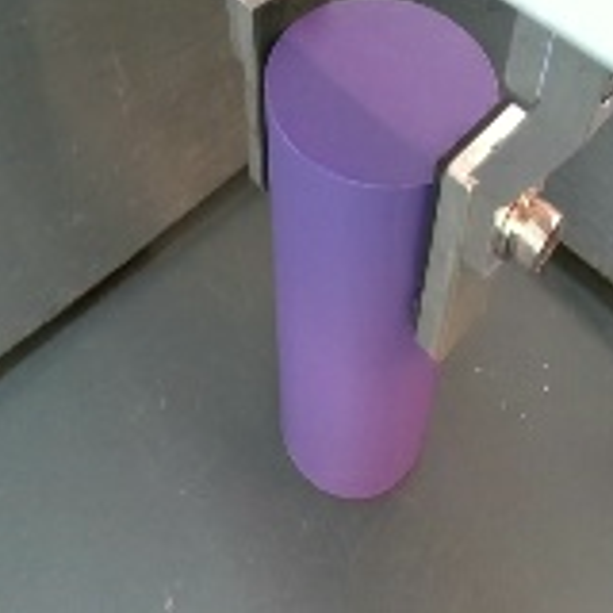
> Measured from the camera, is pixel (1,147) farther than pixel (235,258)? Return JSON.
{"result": false}
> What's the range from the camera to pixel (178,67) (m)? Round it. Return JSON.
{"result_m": 0.23}
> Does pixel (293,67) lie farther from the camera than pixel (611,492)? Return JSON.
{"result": false}
